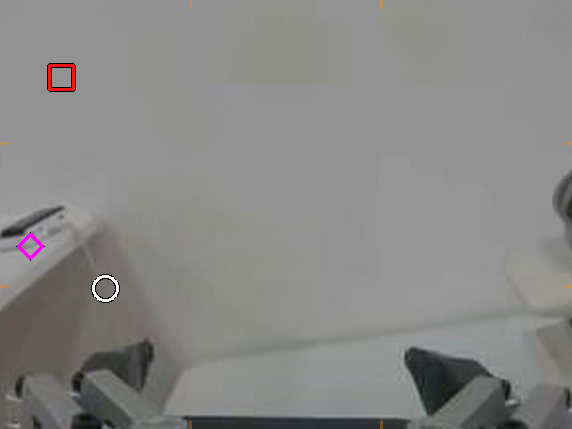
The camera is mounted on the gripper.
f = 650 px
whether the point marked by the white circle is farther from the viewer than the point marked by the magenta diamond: Yes
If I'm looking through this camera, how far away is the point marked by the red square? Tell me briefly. About 73.4 centimeters.
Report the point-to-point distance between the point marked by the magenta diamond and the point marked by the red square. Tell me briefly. Approximately 20.2 centimeters.
